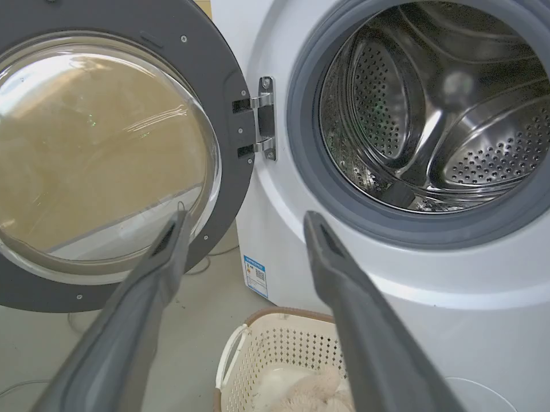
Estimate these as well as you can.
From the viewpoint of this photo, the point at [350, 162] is 76.0 cm away.
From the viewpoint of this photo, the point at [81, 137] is 29.9 cm away.
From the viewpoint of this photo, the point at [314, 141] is 49.5 cm away.
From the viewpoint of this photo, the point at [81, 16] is 26.9 cm away.
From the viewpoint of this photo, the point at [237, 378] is 47.3 cm away.
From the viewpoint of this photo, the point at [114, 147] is 32.2 cm away.
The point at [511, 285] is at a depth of 36.0 cm.
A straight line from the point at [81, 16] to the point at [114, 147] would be 14.3 cm long.
